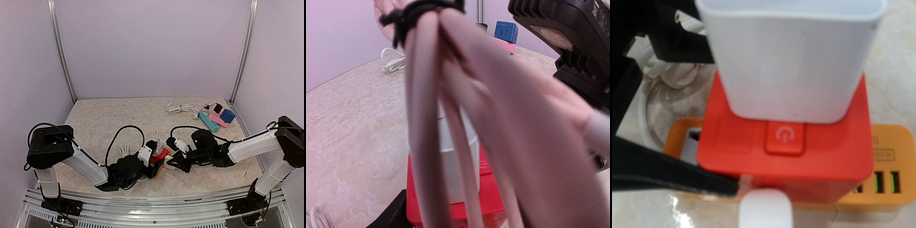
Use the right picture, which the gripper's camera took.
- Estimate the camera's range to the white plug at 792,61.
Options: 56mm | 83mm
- 56mm
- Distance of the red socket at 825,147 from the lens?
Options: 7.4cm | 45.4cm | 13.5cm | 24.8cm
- 7.4cm
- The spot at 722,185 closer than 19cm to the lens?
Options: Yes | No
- Yes
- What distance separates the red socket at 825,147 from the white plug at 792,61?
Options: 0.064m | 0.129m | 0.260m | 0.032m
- 0.032m
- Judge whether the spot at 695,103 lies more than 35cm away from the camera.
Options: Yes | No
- No
